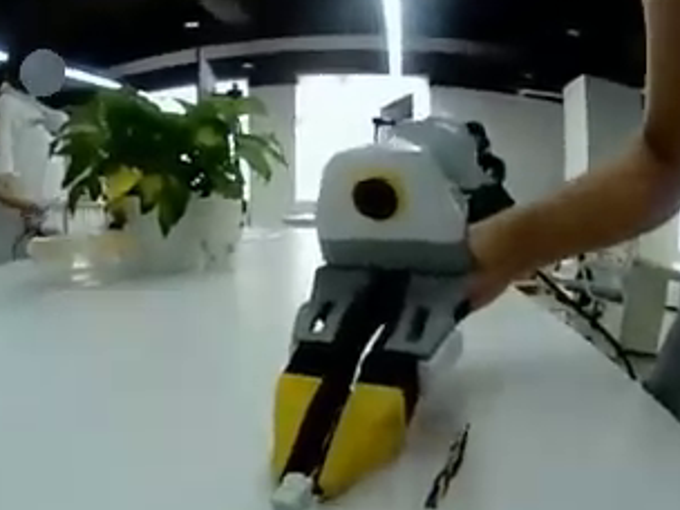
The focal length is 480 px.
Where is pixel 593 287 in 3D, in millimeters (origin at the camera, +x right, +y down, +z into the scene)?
(1695, 115, 2822)

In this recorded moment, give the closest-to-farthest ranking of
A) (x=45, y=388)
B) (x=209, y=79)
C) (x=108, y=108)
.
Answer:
(x=45, y=388) < (x=108, y=108) < (x=209, y=79)

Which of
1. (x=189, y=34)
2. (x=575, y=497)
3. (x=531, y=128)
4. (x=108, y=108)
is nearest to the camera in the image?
(x=575, y=497)

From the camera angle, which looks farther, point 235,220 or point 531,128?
point 531,128

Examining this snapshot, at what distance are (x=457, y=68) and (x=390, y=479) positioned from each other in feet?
19.290

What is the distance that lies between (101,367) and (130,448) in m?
0.126

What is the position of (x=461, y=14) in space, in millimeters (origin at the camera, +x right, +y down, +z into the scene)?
(1235, -2457, 4151)

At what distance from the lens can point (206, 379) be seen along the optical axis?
0.921 feet

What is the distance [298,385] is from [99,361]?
0.194 m

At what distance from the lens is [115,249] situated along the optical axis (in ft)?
2.211

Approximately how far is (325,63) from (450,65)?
1.508 meters

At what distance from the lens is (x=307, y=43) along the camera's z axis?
514.7 cm

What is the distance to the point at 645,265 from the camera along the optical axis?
10.128ft

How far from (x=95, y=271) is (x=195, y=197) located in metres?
0.194

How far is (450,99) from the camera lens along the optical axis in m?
5.520

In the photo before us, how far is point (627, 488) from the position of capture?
0.169 meters

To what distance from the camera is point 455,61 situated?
17.041 feet

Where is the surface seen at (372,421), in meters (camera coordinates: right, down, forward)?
(0.013, 0.064, 0.175)

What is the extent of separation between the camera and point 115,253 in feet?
2.193

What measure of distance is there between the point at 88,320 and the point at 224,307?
5.69 inches

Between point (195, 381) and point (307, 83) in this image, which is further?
point (307, 83)

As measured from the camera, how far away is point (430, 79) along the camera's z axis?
5.583m
